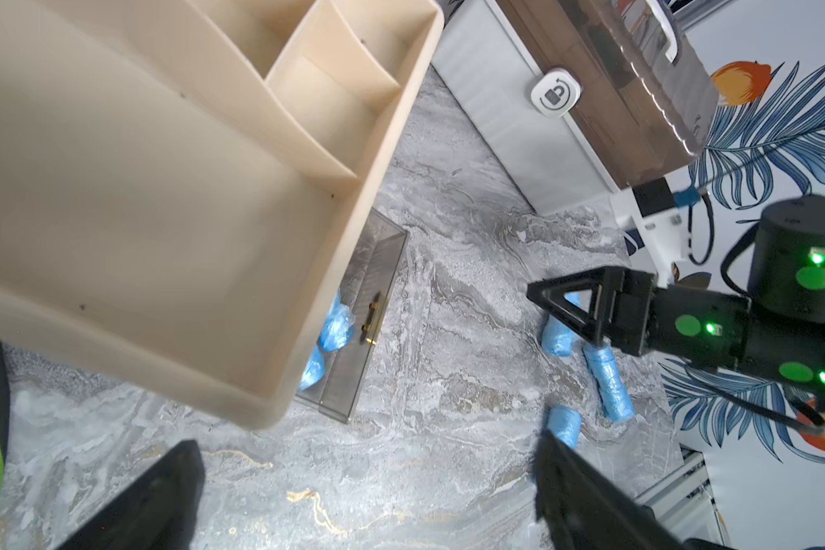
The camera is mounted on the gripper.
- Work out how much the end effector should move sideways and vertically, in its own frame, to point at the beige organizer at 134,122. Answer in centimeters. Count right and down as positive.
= -8.9, -6.9
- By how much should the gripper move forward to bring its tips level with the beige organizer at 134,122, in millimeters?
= 79
